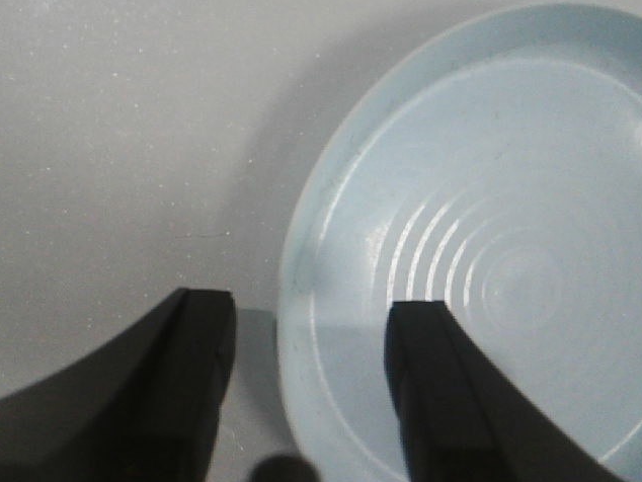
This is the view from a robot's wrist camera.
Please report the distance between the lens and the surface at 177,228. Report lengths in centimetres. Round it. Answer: 15 centimetres
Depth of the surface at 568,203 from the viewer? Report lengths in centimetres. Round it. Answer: 17 centimetres
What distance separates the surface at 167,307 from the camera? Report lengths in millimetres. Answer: 105 millimetres
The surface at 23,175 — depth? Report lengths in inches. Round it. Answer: 5 inches
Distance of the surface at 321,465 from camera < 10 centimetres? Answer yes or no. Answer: no
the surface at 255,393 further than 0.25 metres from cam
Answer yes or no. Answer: no
